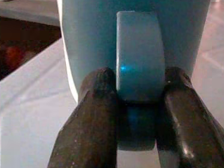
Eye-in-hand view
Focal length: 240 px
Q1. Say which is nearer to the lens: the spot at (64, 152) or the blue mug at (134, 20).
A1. The spot at (64, 152), I think.

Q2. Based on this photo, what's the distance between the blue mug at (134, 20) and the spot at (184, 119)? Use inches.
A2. Estimated: 1.6 inches.

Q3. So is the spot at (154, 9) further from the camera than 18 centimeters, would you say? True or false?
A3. False.

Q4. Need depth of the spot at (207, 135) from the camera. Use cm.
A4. Estimated at 6.1 centimeters.

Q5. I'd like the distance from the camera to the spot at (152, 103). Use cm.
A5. It's 7.9 centimeters away.

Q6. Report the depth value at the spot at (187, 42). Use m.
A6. Somewhere near 0.111 meters.

